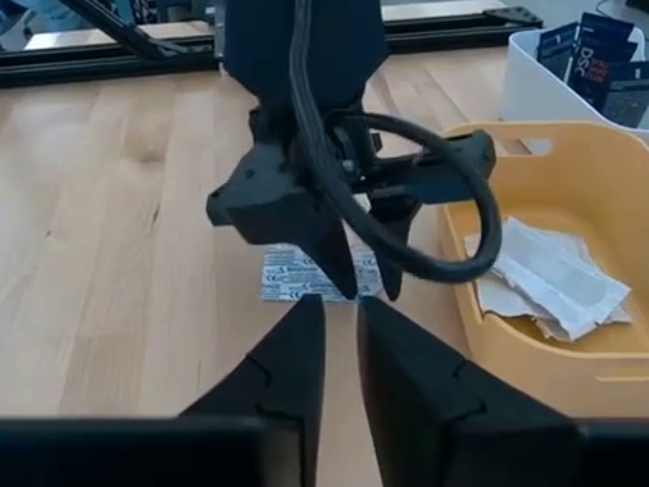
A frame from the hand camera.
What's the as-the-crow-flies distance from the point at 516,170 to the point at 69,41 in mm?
644
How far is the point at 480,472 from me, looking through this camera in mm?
53
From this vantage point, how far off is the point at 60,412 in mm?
284
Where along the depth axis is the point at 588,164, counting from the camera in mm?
378
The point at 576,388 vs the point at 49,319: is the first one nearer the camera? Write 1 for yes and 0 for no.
1
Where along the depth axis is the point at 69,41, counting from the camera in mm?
689
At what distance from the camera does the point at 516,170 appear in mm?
384
